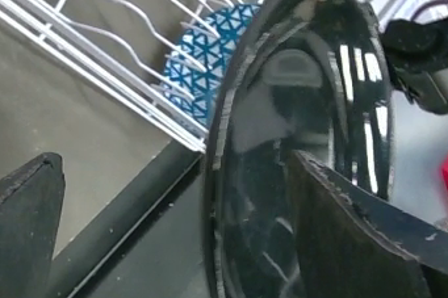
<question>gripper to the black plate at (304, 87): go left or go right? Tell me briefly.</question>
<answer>Looks like right.</answer>
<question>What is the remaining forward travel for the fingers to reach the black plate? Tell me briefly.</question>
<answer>The black plate: 5.5 cm.</answer>
